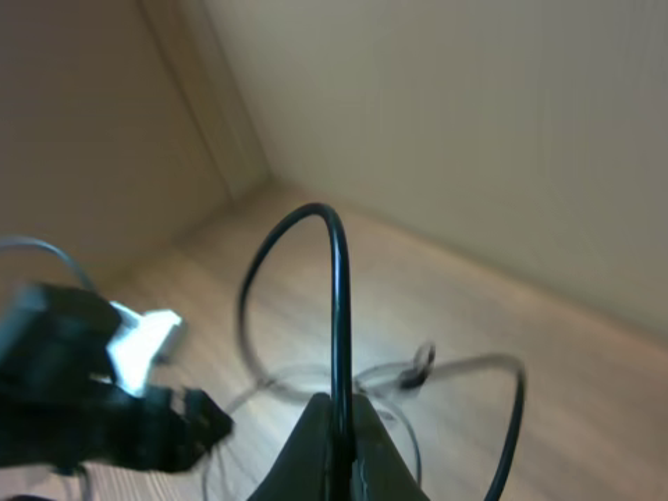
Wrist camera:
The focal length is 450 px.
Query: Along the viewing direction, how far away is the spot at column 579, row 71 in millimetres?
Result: Approx. 413 millimetres
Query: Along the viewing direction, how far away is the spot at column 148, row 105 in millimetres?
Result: Approx. 838 millimetres
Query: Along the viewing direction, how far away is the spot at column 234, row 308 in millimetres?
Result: Approx. 747 millimetres
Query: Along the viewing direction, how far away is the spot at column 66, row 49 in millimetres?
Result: Approx. 731 millimetres
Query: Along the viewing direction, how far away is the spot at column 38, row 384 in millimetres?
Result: Approx. 281 millimetres
